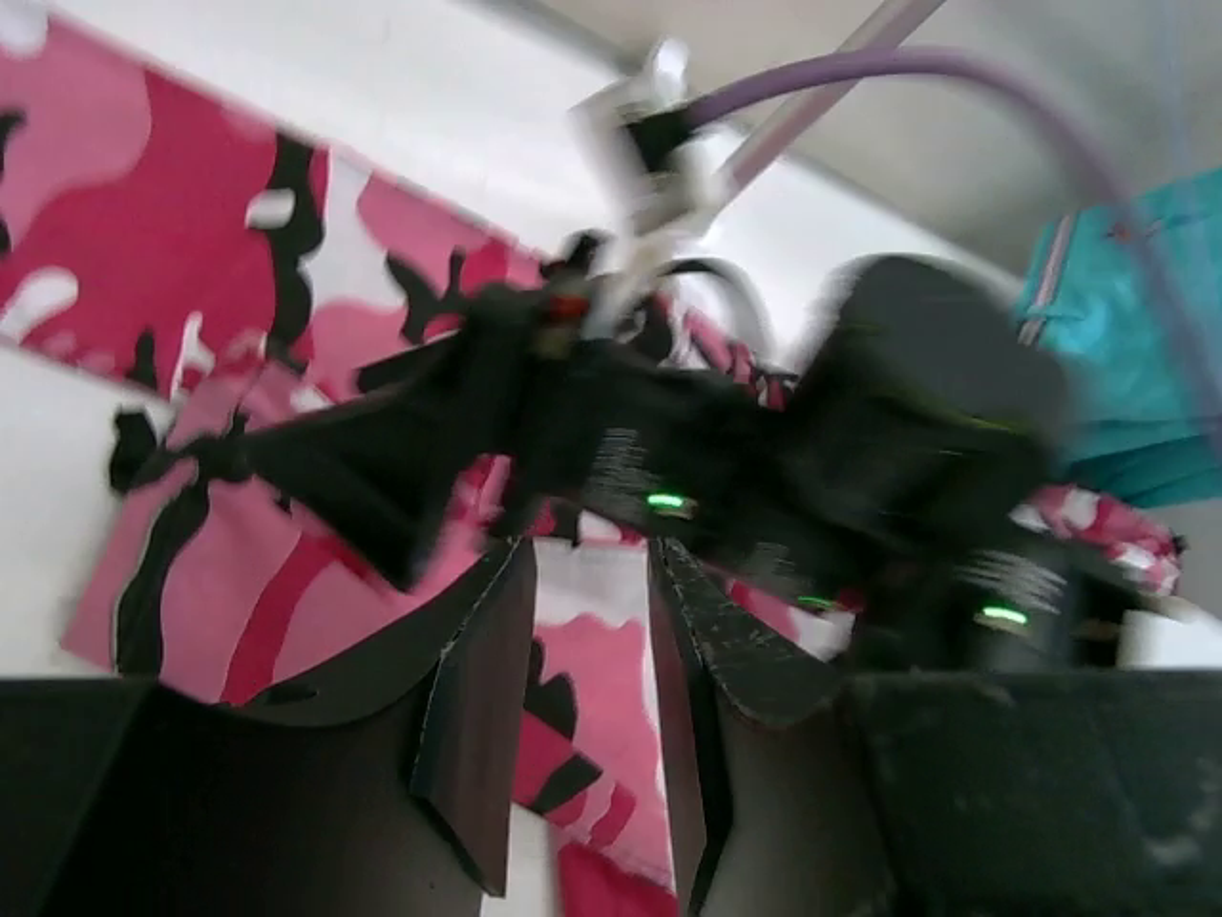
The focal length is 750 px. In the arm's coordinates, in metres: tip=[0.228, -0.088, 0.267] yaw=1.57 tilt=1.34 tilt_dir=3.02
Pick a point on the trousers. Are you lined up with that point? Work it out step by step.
Trousers: pixel (172, 249)
Going straight down, the gripper lands at: (352, 700)
Gap right in the image: about -0.124 m
Gap up in the image: about 0.223 m
Image right, in the arm's axes = (cos(yaw), sin(yaw)) = (cos(1.57), sin(1.57)) = (0.001, 1.000)
Image up, in the arm's axes = (-sin(yaw), cos(yaw)) = (-1.000, 0.001)
Move = gap right * image right + gap up * image up = -0.124 * (0.001, 1.000) + 0.223 * (-1.000, 0.001) = (-0.223, -0.124) m
Target = tip + move = (0.228, -0.088) + (-0.223, -0.124) = (0.005, -0.212) m
Length of the move = sqrt((-0.223)^2 + (-0.124)^2) = 0.255 m
Lined up (within 0.02 m)? 0.255 >= 0.02, so no
